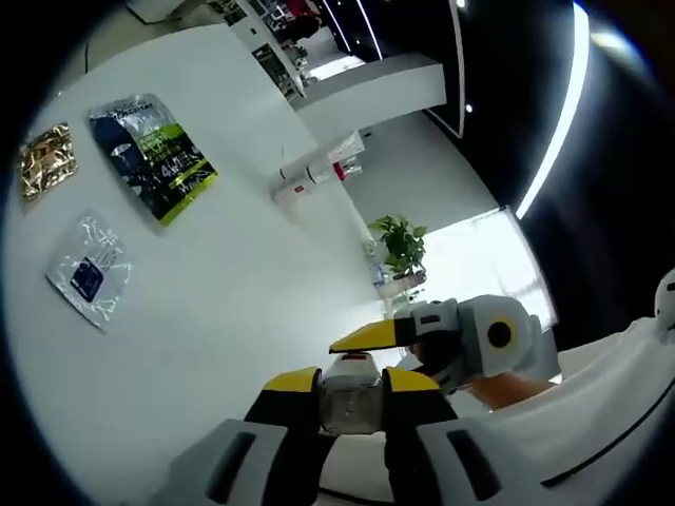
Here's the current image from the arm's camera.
How far does the potted plant @ 399,245 sit from the white table @ 211,316? Use millimetres. Roughly is fine. Spell it out.
One thousand one hundred thirty-six millimetres
ok so the white table @ 211,316 and the potted plant @ 399,245, which one is further away from the camera in this shot
The potted plant
What's the distance to pixel 344,277 from the camera position? Use millimetres. Roughly is fine. Spell it out.
Six hundred thirty-one millimetres
